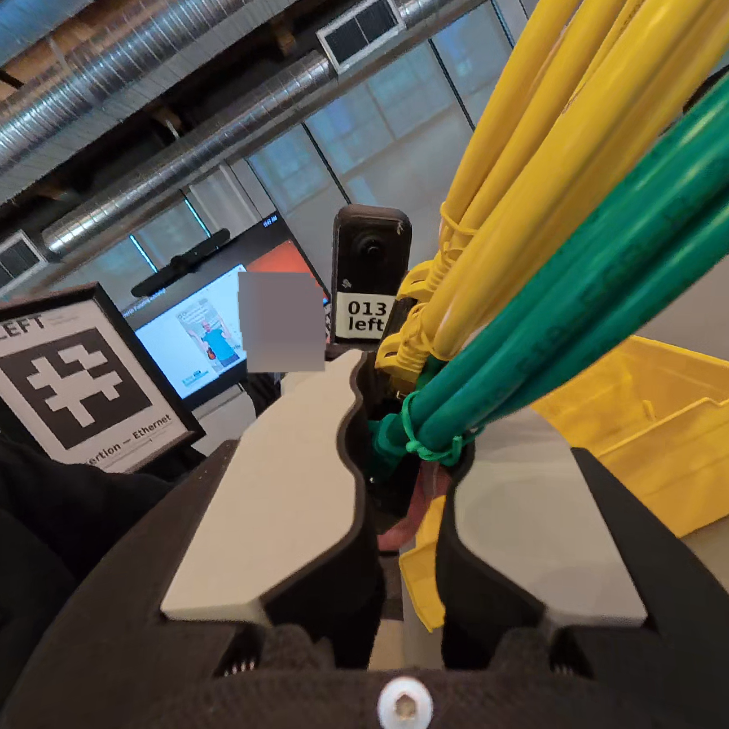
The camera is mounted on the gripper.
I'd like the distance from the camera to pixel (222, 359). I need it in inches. 150.6
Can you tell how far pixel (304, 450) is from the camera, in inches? 3.6
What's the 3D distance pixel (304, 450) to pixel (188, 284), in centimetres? 397.7
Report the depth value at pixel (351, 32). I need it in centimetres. 401.6
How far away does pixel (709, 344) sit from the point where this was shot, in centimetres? 55.4
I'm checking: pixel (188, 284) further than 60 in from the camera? yes
